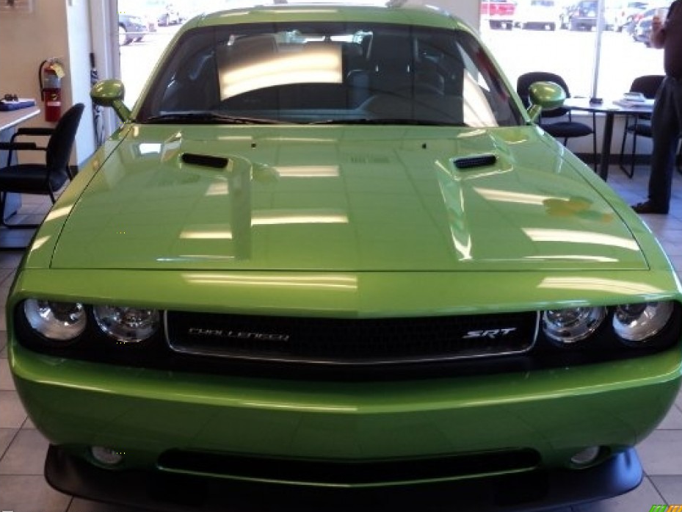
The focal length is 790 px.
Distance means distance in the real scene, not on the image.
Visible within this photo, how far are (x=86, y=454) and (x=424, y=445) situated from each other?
79cm

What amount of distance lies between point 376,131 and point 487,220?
816mm

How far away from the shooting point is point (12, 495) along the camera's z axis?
2337 millimetres

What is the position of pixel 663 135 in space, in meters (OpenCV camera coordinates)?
(2.36, -0.88, 5.77)

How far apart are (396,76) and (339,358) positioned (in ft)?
4.93

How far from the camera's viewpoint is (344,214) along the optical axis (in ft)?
6.44

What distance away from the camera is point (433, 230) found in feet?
6.21

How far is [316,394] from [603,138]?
5.58m

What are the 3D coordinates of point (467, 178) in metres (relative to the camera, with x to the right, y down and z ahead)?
(0.36, -0.22, 2.25)

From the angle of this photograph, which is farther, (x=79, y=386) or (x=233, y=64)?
(x=233, y=64)

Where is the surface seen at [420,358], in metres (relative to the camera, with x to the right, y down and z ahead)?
(0.18, 0.23, 1.75)

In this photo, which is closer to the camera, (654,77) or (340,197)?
(340,197)

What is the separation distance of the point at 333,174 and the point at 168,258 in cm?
63

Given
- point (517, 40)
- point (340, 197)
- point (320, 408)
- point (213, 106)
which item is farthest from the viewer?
point (517, 40)

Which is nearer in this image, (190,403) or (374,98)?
(190,403)

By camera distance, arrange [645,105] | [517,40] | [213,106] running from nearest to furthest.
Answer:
1. [213,106]
2. [645,105]
3. [517,40]

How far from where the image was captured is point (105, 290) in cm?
172

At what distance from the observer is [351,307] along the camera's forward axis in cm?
165

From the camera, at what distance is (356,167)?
7.53ft

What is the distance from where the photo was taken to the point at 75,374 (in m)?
1.75

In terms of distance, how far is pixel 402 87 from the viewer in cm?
290

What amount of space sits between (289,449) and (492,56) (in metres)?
2.03

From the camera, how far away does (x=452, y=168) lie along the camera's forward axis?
2.31 metres
